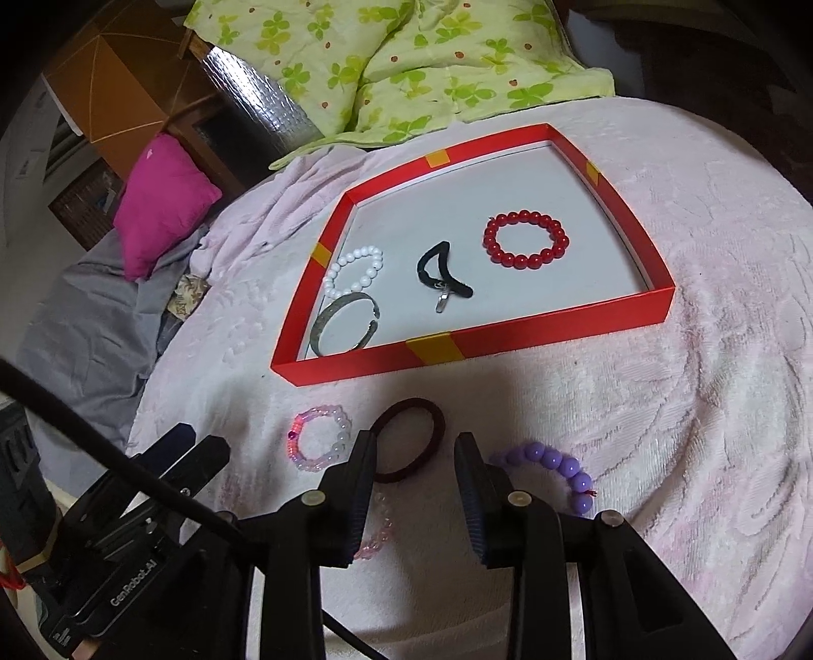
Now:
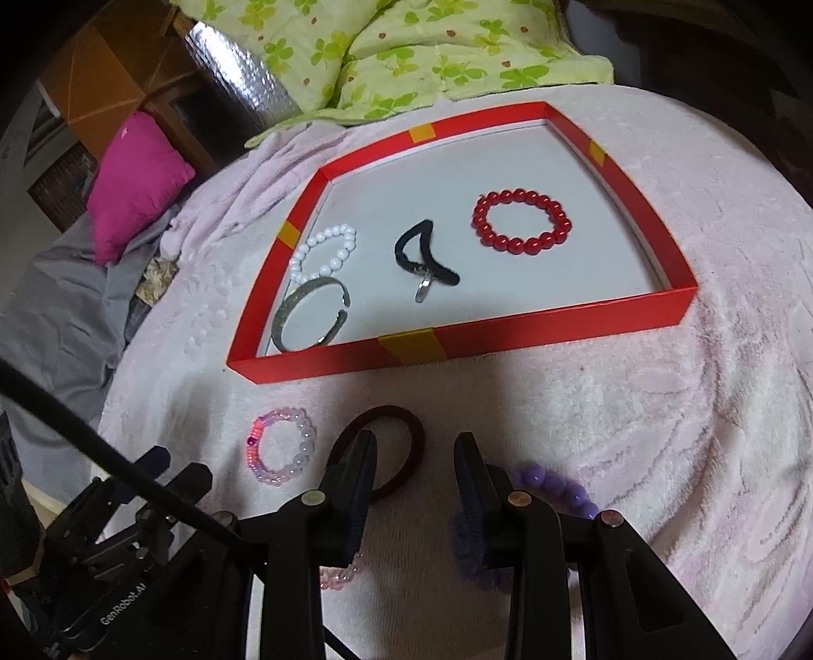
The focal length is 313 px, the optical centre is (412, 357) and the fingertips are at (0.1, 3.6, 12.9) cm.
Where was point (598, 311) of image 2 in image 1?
[591, 312]
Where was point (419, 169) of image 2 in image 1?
[436, 193]
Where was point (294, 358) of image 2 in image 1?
[330, 361]
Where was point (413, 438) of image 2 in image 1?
[435, 423]
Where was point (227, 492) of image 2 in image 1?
[268, 481]
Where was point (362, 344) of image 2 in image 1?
[390, 347]
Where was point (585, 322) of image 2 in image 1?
[579, 323]
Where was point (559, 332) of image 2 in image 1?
[558, 333]
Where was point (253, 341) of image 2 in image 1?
[293, 349]
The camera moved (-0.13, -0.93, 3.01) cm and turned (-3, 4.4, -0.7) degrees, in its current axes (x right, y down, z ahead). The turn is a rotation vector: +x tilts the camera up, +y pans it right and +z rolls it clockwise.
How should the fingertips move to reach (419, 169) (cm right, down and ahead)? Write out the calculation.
Same point in image 1: (436, 193)
Lens distortion: too large to triangulate
Depth by eye ~ 25.6 cm
Right of the camera ~ 0.7 cm
Down from the camera ~ -17.7 cm
From the fingertips = (right, down, depth) - fingertips = (0.7, -17.7, 25.6) - (0.1, 3.6, 12.9) = (0.6, -21.3, 12.7) cm
Between the fingers? no
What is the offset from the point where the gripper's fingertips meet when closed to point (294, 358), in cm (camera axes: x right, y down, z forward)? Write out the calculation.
Same point in image 1: (330, 361)
Lens distortion: small
Corrected for the turn = (330, 361) rotated by (3, -4.4, 0.7) degrees = (304, 343)
Parallax in y = 343 - 358 = -15 px
Pixels from centre = 343 - 357 = -14 px
Depth = (focal length * move down - pixels from centre * move ahead) / parallax = (313 * (-0.93) - (-14) * 3.01) / (-15) = (-291.09 - (-42.14)) / (-15) = -248.95 / (-15) = 16.6 cm
Right of the camera ~ -6.6 cm
Down from the camera ~ 0.0 cm
From the fingertips = (right, down, depth) - fingertips = (-6.6, 0.0, 16.6) - (0.1, 3.6, 12.9) = (-6.7, -3.6, 3.7) cm
Between the fingers? no
